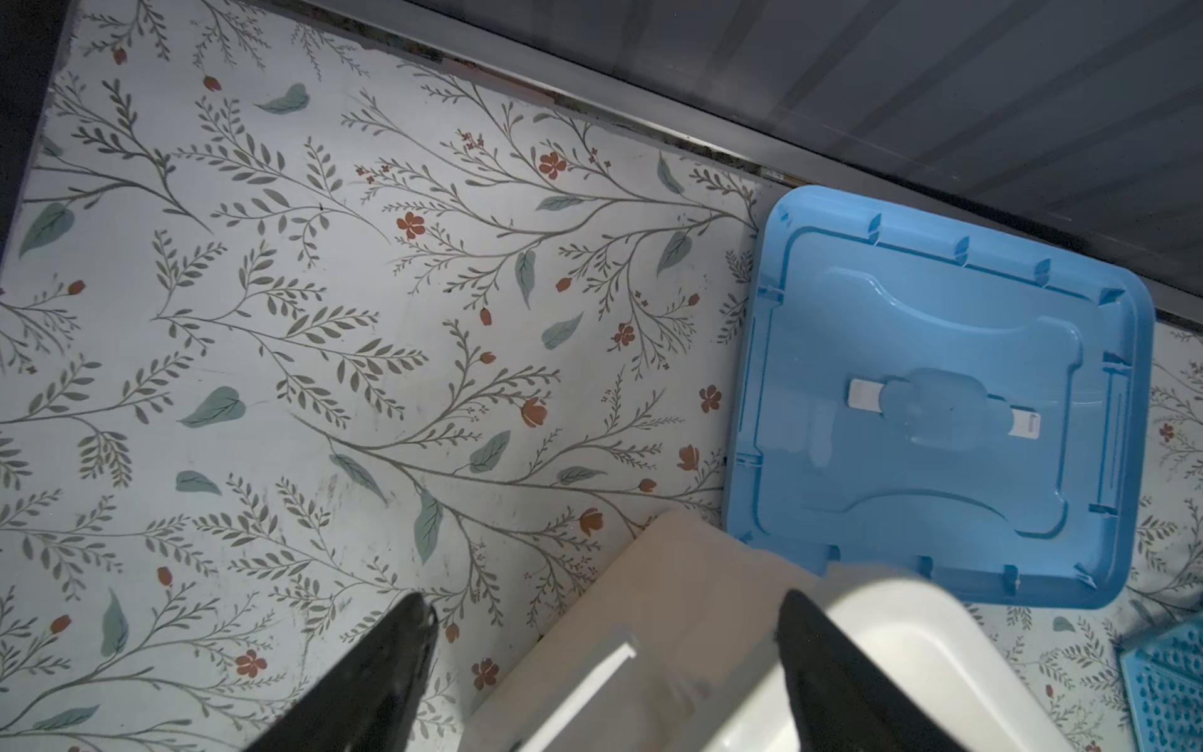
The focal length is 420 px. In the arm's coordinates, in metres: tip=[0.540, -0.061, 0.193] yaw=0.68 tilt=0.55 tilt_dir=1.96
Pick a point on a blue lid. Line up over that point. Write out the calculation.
Blue lid: at (942, 411)
Where the gripper would land: (550, 481)
Gap right in the picture ≈ 0.285 m
Gap up in the picture ≈ 0.038 m
Picture right, in the arm's axes = (cos(yaw), sin(yaw)) = (cos(0.68), sin(0.68)) = (0.778, 0.629)
Picture up, in the arm's axes = (-sin(yaw), cos(yaw)) = (-0.629, 0.778)
Move = gap right × picture right + gap up × picture up = 0.285 × (0.778, 0.629) + 0.038 × (-0.629, 0.778) = (0.198, 0.209) m
Goal = tip + move = (0.540, -0.061) + (0.198, 0.209) = (0.738, 0.148) m
Length of the move = √(0.198² + 0.209²) = 0.288 m
Lined up before the move (within 0.02 m)? 0.288 ≥ 0.02, so no
